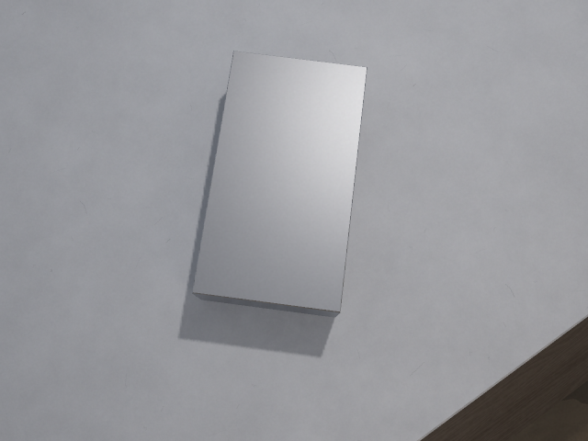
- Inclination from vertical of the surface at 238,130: 90°
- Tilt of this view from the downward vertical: 14°
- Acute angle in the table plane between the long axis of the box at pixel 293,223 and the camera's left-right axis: 83°
